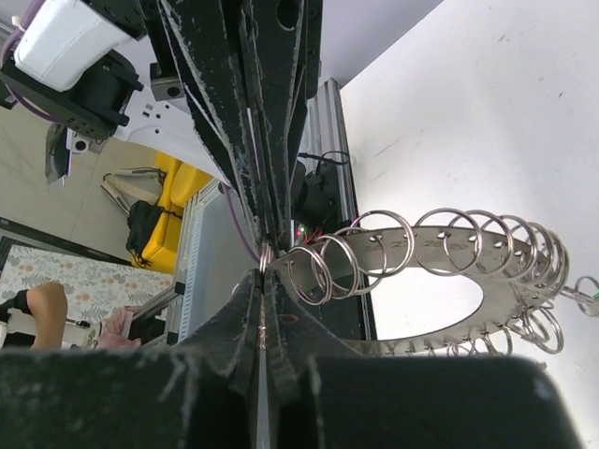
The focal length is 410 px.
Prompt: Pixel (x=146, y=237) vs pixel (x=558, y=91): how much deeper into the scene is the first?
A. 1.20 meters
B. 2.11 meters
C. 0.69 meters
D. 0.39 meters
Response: B

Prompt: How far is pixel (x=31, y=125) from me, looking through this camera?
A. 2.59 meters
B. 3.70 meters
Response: A

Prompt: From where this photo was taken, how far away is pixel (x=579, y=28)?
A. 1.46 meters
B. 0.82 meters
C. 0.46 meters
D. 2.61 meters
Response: C

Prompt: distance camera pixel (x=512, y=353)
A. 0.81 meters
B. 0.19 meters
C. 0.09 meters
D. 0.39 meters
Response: D

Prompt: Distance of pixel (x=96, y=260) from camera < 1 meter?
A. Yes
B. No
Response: B

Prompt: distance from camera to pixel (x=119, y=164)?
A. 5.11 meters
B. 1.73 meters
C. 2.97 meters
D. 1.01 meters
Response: C

